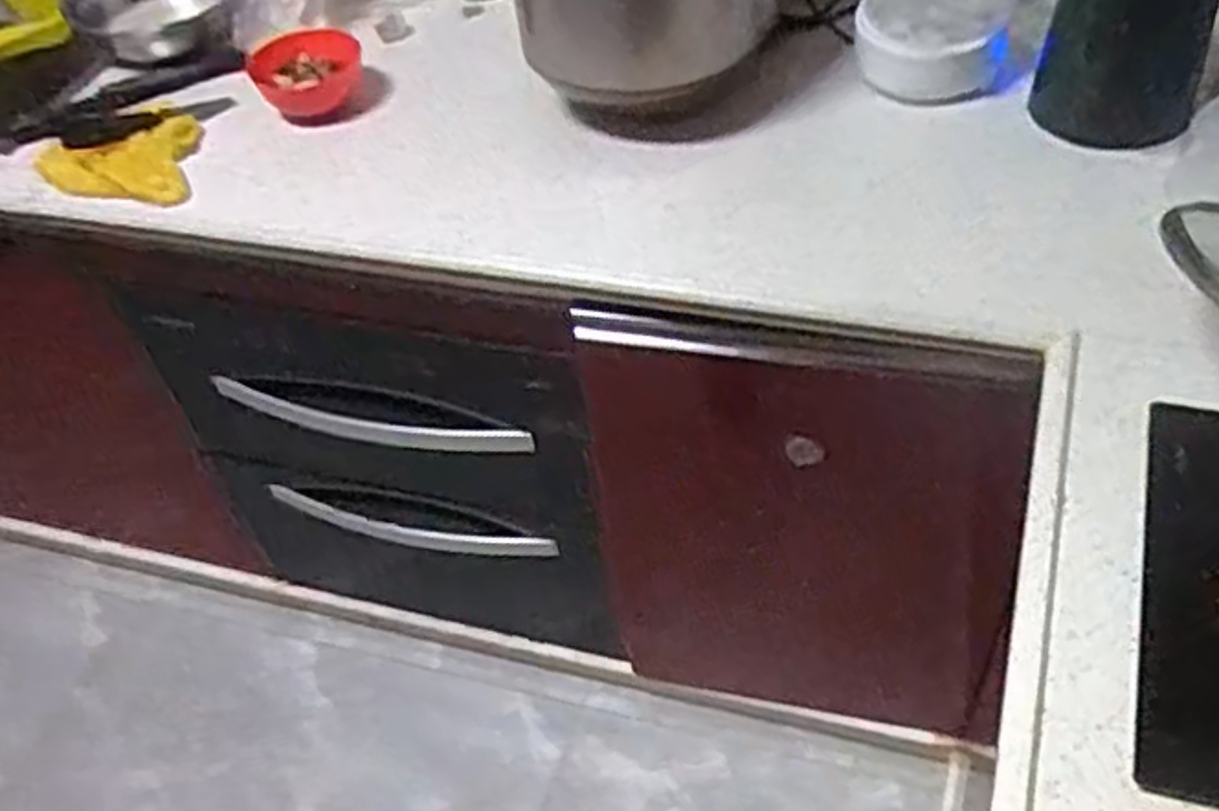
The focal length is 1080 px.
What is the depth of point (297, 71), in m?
1.162
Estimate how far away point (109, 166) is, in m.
1.119
